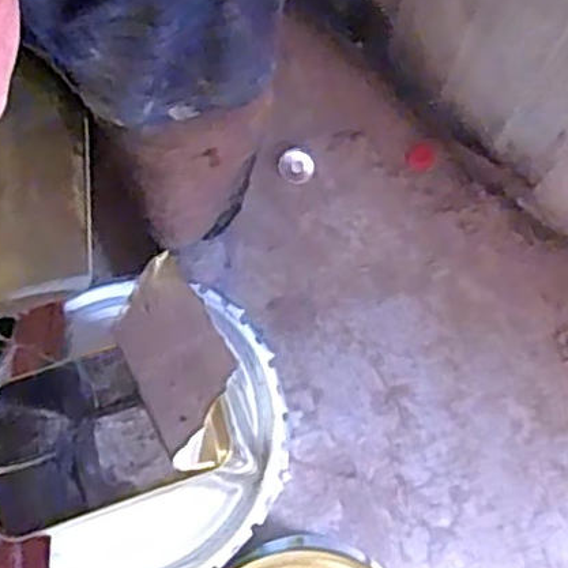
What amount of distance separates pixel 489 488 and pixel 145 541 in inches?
21.30

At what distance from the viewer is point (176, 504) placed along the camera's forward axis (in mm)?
815

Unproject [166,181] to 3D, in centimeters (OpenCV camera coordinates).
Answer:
(-9.9, -8.8, 69.9)

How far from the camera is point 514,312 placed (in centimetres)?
120.9

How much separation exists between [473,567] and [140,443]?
54.7cm

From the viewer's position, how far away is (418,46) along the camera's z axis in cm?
108.1

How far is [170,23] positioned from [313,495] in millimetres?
850

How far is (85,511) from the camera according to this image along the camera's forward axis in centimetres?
82.2

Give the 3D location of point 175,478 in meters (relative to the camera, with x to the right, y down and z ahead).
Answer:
(-0.102, 0.178, 0.820)

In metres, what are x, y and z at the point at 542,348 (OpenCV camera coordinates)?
(0.366, 0.086, 1.200)

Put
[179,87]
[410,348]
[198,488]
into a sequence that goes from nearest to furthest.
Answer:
[179,87] < [198,488] < [410,348]

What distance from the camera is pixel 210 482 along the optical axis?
819 mm

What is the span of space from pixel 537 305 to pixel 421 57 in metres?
0.393

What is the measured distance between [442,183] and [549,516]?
47.4 cm

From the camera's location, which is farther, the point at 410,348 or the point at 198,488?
the point at 410,348

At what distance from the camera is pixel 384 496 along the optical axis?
118.3cm

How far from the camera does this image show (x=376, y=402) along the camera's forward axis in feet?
3.955

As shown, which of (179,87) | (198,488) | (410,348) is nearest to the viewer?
(179,87)

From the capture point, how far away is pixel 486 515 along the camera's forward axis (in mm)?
1168

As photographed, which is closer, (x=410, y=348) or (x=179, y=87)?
(x=179, y=87)

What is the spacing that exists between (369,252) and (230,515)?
0.530 metres

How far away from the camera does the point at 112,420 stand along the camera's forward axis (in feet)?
2.779
